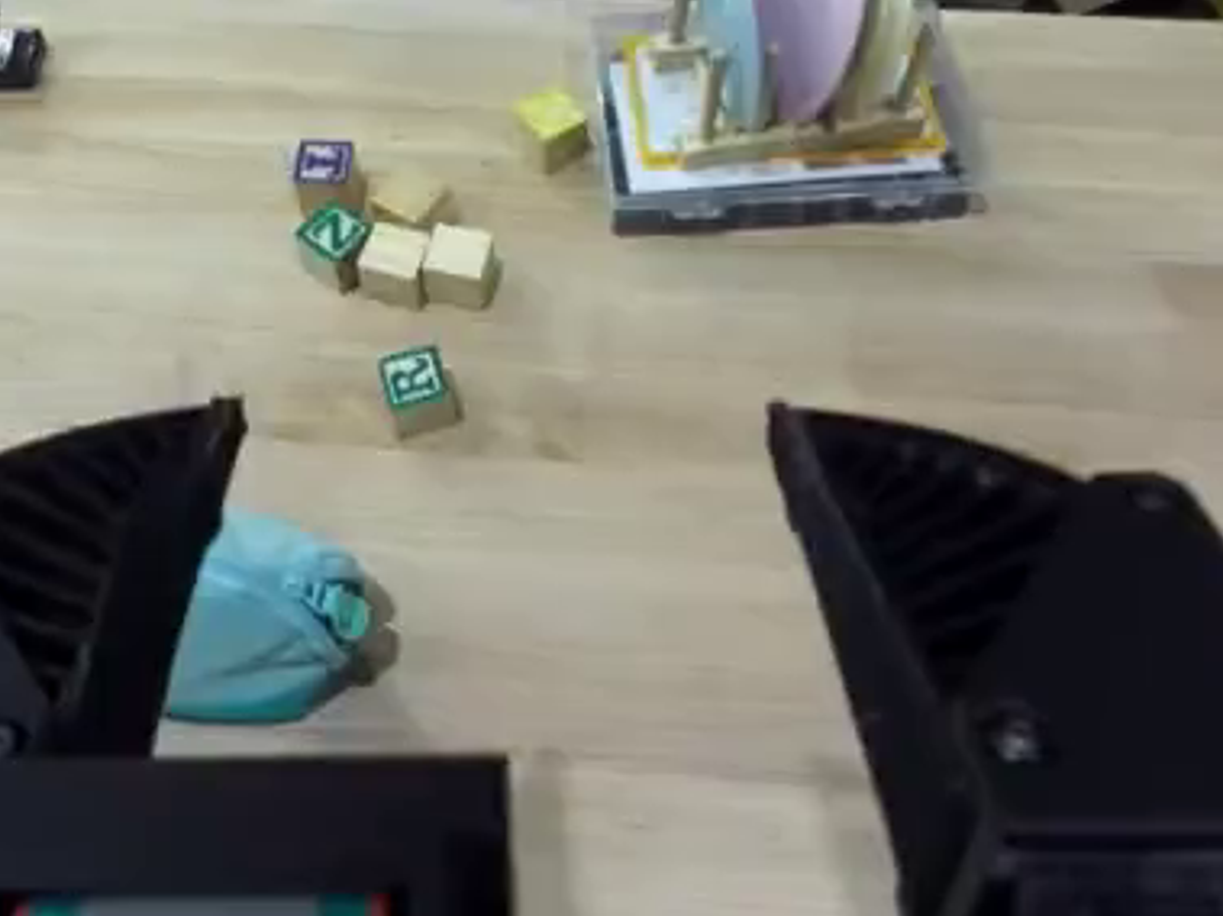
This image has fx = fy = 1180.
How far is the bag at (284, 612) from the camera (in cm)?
48.5
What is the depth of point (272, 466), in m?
0.562
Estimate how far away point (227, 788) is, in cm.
9.9
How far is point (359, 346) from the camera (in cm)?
59.6
